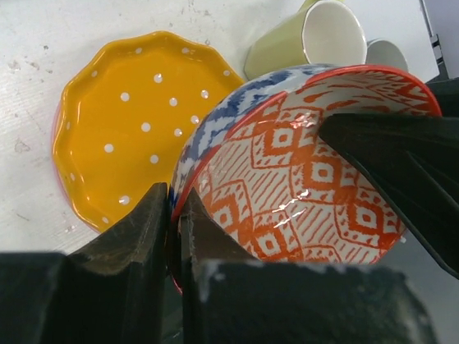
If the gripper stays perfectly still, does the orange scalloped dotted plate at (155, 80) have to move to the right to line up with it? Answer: yes
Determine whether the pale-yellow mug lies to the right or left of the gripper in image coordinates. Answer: right
